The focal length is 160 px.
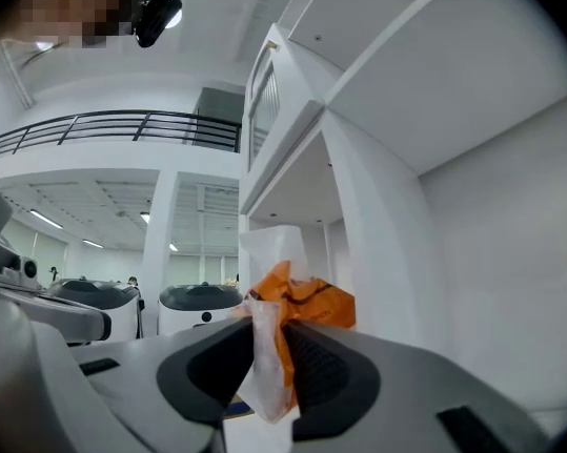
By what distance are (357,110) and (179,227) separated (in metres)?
3.721

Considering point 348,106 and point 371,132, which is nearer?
point 348,106

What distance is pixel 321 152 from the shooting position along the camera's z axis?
177 millimetres

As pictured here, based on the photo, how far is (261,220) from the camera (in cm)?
36.2

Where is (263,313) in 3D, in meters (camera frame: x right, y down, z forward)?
(-0.013, 0.060, 0.098)

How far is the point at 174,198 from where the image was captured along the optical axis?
1531 millimetres

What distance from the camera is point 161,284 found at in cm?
115.2

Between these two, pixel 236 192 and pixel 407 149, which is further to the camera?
pixel 236 192

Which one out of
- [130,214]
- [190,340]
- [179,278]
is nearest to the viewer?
[190,340]

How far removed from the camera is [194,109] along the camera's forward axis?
2.182m

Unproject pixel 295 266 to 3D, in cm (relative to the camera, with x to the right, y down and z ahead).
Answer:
(0.9, 3.2, 12.2)

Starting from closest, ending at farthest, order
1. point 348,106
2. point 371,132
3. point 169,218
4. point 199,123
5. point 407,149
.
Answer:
point 348,106 → point 371,132 → point 407,149 → point 169,218 → point 199,123

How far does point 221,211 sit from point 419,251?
2.860m

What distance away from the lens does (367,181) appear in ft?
0.394

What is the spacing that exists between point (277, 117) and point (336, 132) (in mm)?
120

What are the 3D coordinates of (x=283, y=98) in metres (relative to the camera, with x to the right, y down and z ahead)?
(0.002, -0.179, 0.189)

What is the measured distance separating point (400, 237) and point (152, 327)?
1.701 m

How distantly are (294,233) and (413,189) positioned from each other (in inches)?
7.72

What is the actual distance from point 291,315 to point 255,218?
273mm

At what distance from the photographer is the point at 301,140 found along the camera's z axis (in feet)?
0.573

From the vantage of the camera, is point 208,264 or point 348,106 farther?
point 208,264

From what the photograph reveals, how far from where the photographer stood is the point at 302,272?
0.394ft

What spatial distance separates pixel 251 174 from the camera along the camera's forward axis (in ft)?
0.972
